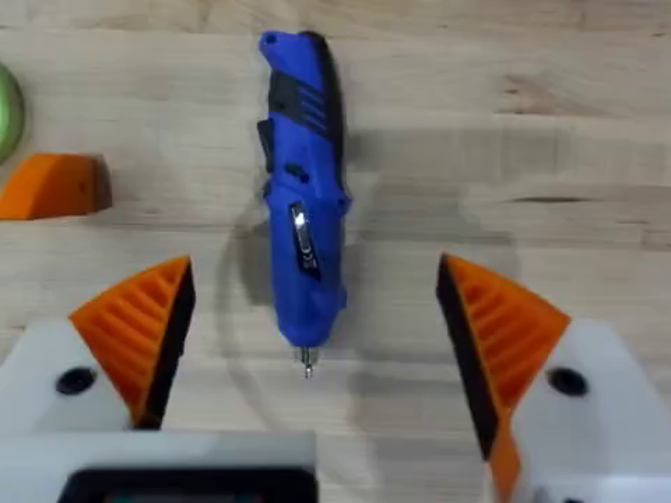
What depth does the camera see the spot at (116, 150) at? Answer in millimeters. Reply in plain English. Somewhere near 348 millimeters.
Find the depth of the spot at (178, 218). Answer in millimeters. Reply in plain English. Estimated at 356 millimeters.
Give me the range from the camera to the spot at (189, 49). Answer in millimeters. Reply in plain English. Maybe 342 millimeters.
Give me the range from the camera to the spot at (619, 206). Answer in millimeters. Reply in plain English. 367 millimeters, roughly.
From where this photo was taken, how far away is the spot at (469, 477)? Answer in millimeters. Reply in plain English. It's roughly 387 millimeters from the lens.
